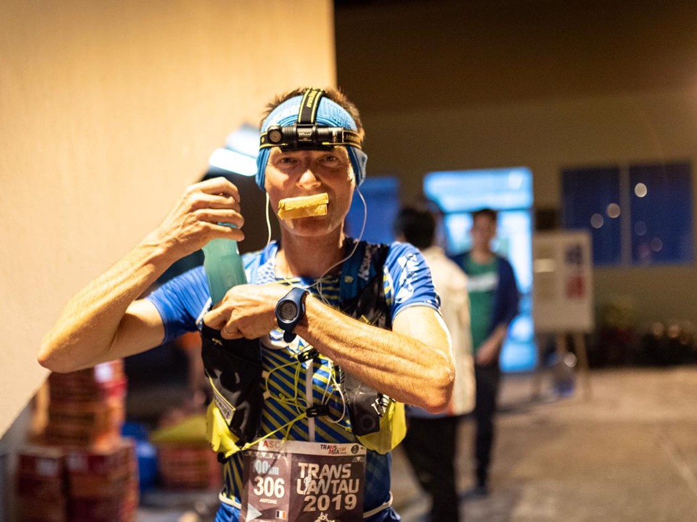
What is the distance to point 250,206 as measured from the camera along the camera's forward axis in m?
2.93

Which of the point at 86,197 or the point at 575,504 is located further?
the point at 575,504

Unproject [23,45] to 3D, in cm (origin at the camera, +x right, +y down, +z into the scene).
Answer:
(-91, -60, 203)

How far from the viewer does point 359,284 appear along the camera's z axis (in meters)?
1.77

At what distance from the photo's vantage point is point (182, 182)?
9.94 feet

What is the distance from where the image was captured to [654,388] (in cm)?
658

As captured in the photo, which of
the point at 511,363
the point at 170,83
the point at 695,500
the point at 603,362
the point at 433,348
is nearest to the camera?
the point at 433,348

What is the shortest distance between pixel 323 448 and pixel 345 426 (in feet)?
0.23

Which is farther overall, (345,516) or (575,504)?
(575,504)

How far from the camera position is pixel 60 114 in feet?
7.25

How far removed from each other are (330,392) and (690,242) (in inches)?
142

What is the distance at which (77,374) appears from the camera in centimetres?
445

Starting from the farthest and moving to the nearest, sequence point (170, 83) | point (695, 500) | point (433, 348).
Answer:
point (695, 500) → point (170, 83) → point (433, 348)

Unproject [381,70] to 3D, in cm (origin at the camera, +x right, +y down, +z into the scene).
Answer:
(21, -124, 482)

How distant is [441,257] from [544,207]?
7.99m

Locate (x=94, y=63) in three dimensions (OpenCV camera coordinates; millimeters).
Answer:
(-827, -645, 2377)

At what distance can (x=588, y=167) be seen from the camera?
10669mm

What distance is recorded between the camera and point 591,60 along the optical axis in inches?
153

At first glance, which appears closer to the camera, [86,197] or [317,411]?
[317,411]

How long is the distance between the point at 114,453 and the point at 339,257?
3.19 m

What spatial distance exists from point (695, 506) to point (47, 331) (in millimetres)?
3587

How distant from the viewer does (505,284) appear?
5164 mm

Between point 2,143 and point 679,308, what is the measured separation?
4.05 meters
